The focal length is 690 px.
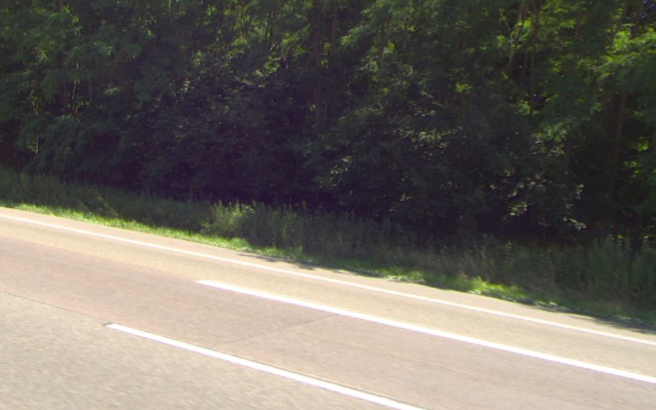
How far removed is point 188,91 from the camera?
26.1 meters

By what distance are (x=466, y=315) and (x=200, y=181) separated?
14.2 m

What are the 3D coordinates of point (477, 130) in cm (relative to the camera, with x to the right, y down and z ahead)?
(377, -187, 1892)

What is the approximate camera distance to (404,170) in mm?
20389

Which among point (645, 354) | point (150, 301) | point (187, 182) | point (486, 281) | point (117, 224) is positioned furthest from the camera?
point (187, 182)

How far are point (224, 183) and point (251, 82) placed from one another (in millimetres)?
4224

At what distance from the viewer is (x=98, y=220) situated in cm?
2086

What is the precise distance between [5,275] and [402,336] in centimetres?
516

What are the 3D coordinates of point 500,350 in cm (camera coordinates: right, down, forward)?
(216, 180, 958)

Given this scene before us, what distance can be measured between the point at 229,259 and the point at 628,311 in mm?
8329

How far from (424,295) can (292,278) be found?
8.51ft

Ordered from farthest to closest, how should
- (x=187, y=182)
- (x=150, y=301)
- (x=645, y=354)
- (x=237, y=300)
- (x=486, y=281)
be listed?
(x=187, y=182) > (x=486, y=281) > (x=645, y=354) > (x=237, y=300) > (x=150, y=301)

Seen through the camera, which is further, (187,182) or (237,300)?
(187,182)

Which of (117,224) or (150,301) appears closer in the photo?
(150,301)

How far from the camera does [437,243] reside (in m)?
20.6

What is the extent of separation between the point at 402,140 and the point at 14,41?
1576cm

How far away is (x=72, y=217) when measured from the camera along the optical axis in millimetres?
20310

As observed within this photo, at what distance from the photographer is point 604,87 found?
66.1ft

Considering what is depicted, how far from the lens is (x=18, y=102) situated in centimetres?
3041

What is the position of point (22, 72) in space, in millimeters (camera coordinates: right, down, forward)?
(-15235, -6349, 32576)

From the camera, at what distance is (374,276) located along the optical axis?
53.4 ft

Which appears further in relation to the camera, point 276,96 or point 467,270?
point 276,96

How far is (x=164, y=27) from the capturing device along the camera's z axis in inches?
916
